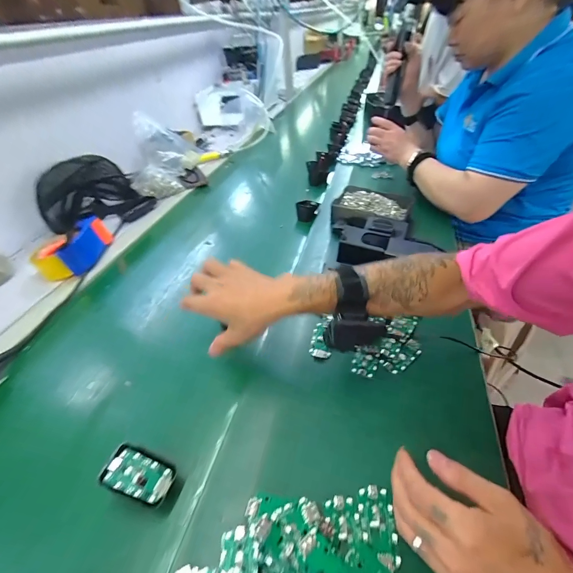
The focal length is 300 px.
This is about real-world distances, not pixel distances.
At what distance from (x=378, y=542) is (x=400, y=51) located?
956mm

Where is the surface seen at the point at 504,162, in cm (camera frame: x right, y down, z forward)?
(42.4, -24.0, 58.5)

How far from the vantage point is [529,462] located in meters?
0.390

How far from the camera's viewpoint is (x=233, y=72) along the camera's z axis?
4.721ft

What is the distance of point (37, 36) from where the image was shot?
1.063 metres

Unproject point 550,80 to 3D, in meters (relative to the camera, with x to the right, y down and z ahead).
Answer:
(0.472, -0.368, 0.539)

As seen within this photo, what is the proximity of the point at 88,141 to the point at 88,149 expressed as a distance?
3.8 centimetres

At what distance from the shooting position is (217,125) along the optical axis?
1400 mm

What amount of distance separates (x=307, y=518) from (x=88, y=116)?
166.6 centimetres

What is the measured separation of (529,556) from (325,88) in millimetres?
2919

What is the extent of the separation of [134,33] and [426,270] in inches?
54.59

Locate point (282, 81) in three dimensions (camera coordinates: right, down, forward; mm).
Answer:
(-23, -1178, 1736)

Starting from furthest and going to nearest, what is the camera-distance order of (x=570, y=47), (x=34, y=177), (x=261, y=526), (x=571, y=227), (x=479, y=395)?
(x=34, y=177), (x=570, y=47), (x=479, y=395), (x=261, y=526), (x=571, y=227)

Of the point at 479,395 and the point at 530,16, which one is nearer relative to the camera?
the point at 479,395

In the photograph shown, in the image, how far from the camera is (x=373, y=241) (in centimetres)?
53.3

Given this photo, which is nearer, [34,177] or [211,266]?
[211,266]

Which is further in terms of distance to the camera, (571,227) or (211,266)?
(211,266)

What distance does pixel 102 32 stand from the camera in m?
1.087

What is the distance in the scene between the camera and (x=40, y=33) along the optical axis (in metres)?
1.058

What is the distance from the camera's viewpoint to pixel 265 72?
1574 mm

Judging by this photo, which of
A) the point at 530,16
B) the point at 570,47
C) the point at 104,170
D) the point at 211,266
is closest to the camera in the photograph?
the point at 211,266

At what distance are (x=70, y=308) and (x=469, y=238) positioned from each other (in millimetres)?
925

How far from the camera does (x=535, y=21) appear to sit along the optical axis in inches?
24.20
